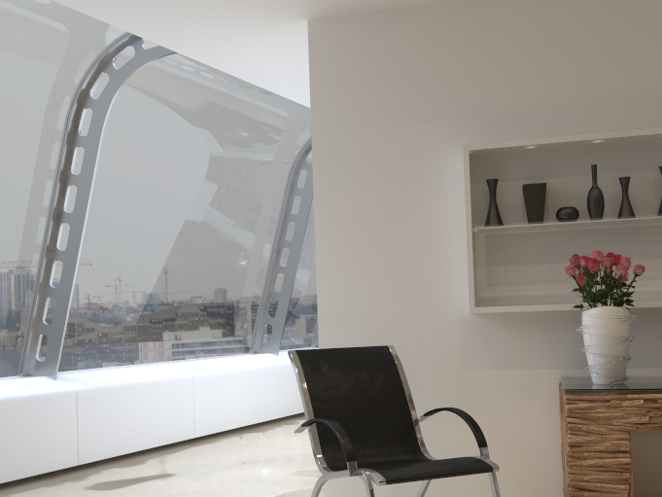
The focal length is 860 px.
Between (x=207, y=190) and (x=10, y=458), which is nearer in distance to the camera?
(x=10, y=458)

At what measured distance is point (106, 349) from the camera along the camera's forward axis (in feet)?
24.4

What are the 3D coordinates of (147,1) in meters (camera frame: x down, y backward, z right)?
(-1.37, -4.80, -1.02)

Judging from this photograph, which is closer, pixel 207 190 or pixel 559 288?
pixel 559 288

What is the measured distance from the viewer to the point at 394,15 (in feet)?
16.8

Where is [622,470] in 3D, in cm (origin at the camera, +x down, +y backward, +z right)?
(100, -396, 132)

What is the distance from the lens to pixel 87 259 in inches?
275

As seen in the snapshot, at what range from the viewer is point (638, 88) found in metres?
4.80

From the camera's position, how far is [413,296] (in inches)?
196

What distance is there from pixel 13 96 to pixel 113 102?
740mm

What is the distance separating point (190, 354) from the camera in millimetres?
8629

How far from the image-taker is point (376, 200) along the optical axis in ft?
16.7

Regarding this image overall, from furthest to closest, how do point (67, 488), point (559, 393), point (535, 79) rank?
point (67, 488)
point (535, 79)
point (559, 393)

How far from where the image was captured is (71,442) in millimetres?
6318

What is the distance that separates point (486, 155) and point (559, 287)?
0.81m

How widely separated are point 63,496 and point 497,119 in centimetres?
359

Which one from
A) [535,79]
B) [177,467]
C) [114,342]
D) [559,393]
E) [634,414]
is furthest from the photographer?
[114,342]

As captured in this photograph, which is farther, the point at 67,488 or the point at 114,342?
the point at 114,342

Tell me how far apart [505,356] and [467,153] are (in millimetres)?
1142

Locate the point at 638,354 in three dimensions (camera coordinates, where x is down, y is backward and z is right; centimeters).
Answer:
(57, -470, 163)

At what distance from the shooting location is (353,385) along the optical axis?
4458mm

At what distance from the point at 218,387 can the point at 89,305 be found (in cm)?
162

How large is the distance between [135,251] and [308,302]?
11.7ft
